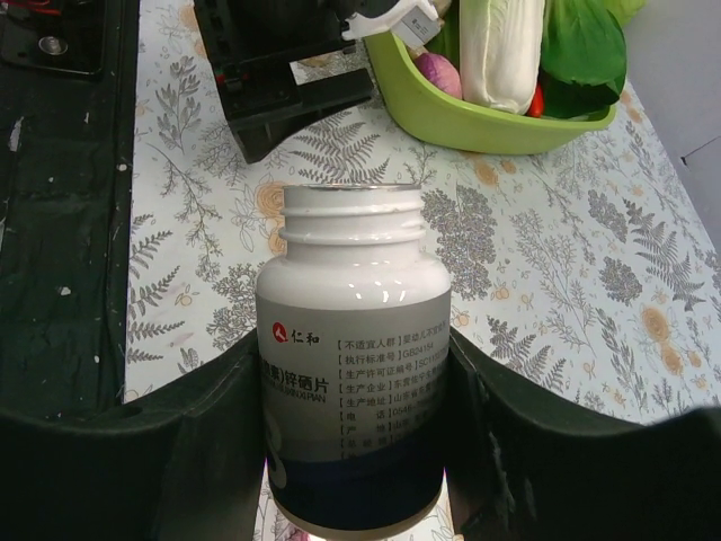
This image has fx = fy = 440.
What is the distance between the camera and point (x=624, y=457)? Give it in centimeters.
4.5 centimeters.
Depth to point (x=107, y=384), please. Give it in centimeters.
28.1 centimeters.
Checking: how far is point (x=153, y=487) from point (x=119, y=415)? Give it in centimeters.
1.9 centimeters.
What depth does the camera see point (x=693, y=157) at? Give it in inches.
25.0 inches.
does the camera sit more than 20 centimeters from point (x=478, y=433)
No.
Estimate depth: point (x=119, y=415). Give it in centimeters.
7.4 centimeters.
